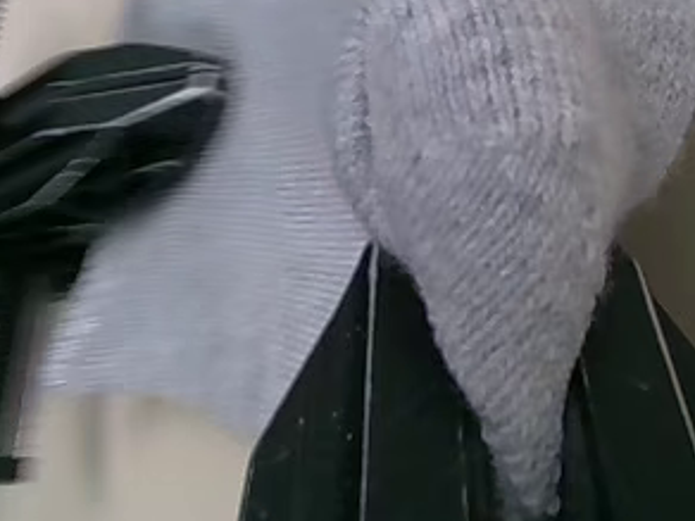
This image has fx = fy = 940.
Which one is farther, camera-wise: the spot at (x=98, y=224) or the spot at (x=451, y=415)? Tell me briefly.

Farther: the spot at (x=98, y=224)

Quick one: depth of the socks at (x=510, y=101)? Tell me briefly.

About 6.2 centimetres from the camera.

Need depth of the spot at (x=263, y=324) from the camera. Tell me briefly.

Close to 16.0 centimetres.

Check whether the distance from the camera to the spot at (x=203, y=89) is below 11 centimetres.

no

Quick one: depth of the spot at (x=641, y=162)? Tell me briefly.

Its depth is about 7.4 centimetres.

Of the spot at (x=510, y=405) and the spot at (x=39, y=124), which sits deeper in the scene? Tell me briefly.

the spot at (x=39, y=124)

